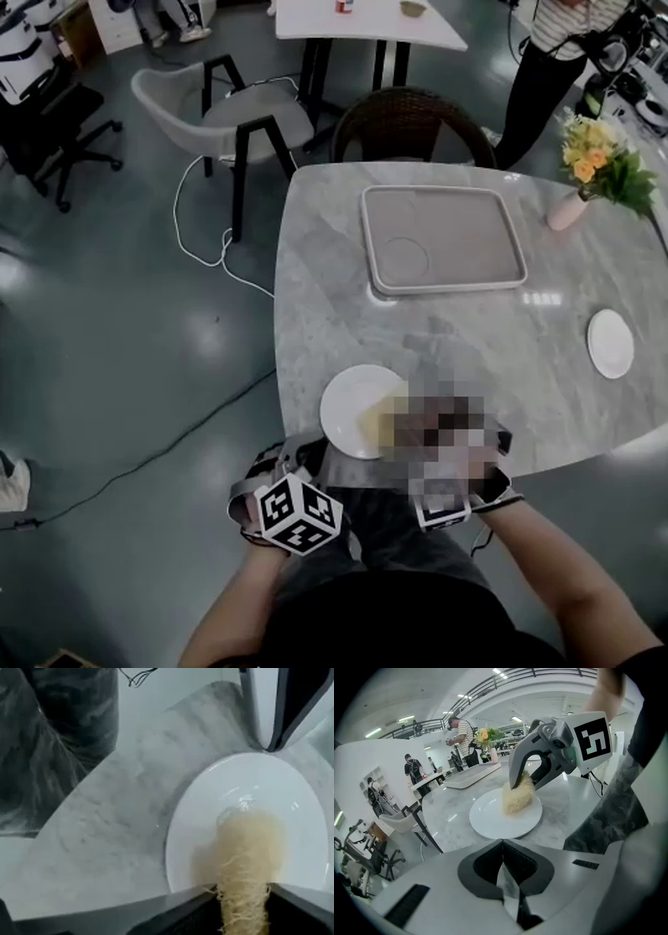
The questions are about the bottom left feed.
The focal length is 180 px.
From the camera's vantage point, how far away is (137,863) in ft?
0.39

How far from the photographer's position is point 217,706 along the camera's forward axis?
5.58 inches

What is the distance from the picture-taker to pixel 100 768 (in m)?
0.12

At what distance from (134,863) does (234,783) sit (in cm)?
8.7

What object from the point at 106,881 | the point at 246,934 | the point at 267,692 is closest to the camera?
the point at 246,934

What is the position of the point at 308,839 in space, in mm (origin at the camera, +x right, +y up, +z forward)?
(128, -39, 132)

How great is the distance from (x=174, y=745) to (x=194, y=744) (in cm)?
1.5

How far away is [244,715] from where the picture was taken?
0.474 ft

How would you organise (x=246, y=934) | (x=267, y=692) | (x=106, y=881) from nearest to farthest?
1. (x=246, y=934)
2. (x=267, y=692)
3. (x=106, y=881)

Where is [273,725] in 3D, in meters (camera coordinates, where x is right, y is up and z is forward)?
(0.071, 0.055, 0.104)

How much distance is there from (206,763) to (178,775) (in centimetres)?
2.4

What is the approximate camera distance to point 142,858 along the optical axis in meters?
0.12

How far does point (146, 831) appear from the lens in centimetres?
12.0

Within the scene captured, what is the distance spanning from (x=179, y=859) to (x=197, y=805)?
0.04 meters

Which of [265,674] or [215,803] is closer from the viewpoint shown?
[265,674]

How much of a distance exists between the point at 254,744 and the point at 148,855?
12.4 cm

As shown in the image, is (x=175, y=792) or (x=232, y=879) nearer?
(x=232, y=879)

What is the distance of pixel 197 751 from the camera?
13.2 cm

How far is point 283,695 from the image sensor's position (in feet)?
0.29

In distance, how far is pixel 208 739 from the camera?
5.32 inches

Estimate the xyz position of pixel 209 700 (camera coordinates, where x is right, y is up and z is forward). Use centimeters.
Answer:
(3.1, 8.7, 14.1)

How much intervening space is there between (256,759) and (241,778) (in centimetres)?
2.1
